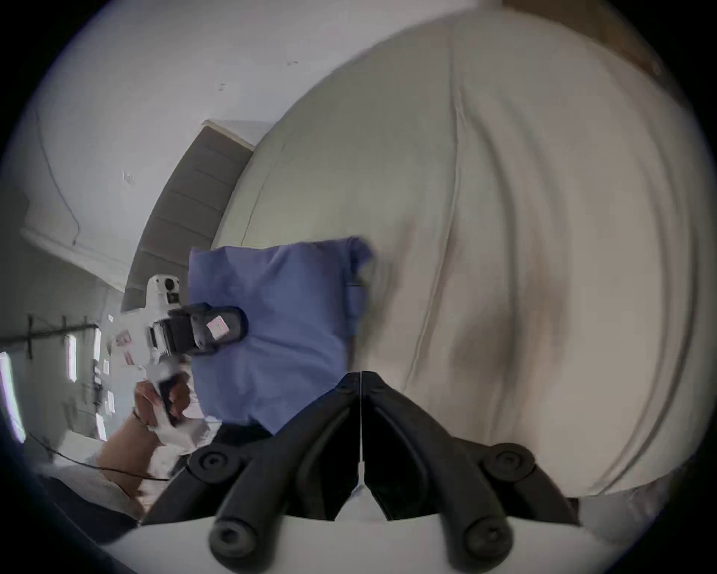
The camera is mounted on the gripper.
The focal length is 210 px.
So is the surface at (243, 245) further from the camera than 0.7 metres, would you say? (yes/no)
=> No
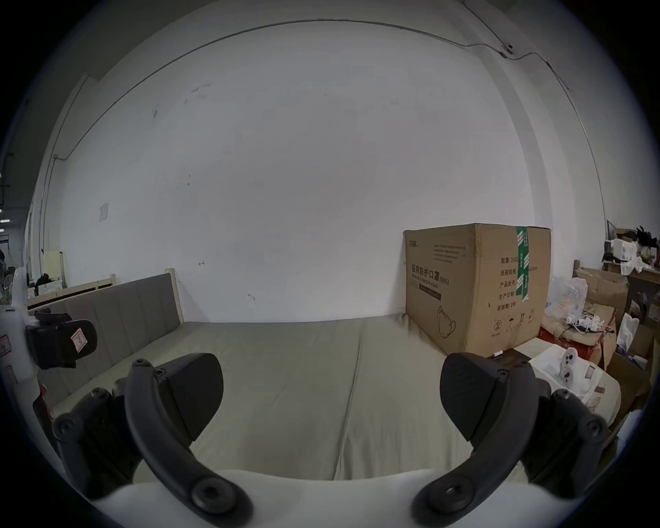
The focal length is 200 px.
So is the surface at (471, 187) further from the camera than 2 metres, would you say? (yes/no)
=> No
